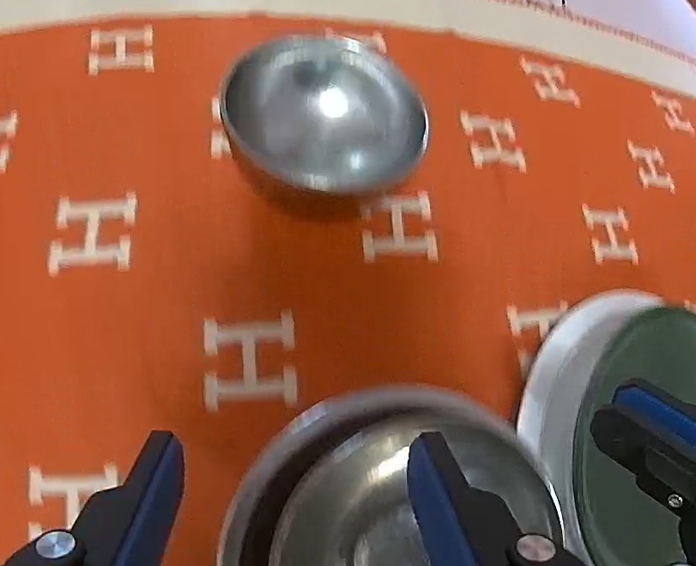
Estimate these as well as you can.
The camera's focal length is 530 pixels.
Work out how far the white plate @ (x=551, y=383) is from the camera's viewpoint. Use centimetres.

28.2

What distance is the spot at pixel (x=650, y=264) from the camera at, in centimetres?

37.0

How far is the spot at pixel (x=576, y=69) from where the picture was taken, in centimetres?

45.3

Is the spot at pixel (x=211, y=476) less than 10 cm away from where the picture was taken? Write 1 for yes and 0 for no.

0

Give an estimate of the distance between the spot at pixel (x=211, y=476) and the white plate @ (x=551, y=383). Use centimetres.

19.1

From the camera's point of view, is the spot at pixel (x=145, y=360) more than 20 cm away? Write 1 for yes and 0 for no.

1

